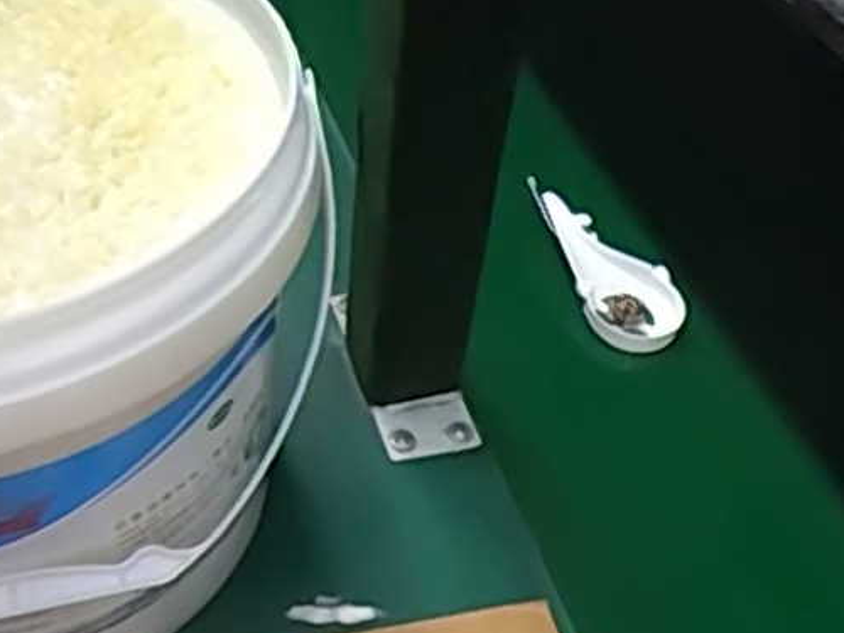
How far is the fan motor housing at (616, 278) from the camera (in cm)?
54.4
